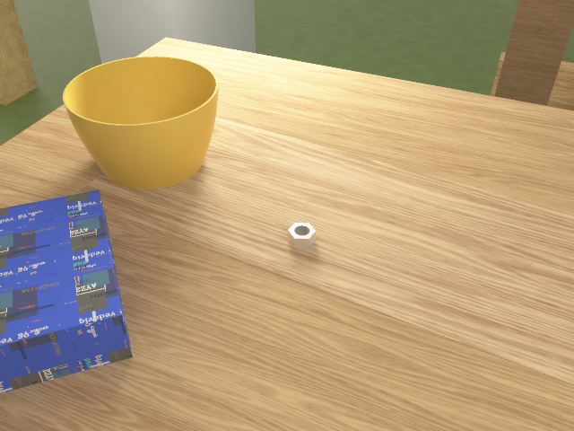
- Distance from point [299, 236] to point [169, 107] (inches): 11.5
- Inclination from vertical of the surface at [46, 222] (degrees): 90
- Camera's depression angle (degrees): 39
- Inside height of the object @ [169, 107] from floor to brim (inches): 3.9
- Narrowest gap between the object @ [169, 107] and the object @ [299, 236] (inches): 6.0
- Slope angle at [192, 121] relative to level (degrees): 85
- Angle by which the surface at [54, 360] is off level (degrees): 90
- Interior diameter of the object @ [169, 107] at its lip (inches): 6.8
